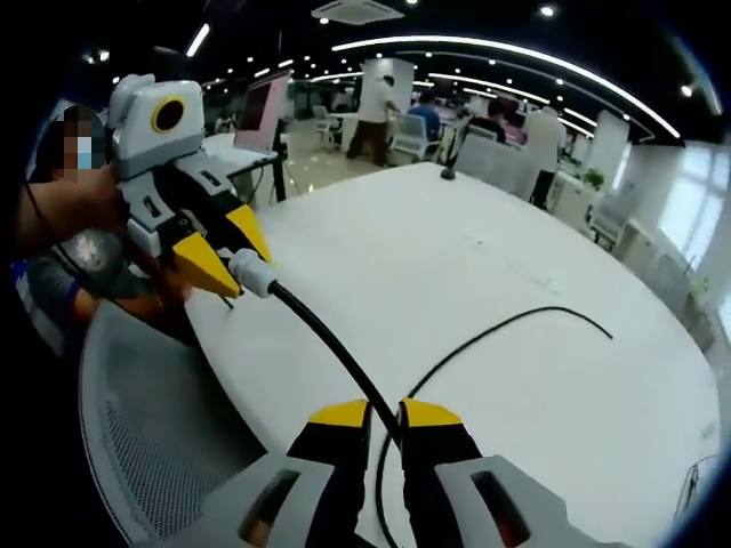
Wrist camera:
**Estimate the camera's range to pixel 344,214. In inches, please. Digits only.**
23.8

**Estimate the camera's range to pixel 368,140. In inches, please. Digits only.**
128.8

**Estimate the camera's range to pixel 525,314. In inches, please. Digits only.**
15.6

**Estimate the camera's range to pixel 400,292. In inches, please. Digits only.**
16.2

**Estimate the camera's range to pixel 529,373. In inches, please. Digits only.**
12.0

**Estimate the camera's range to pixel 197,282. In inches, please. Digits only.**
4.5

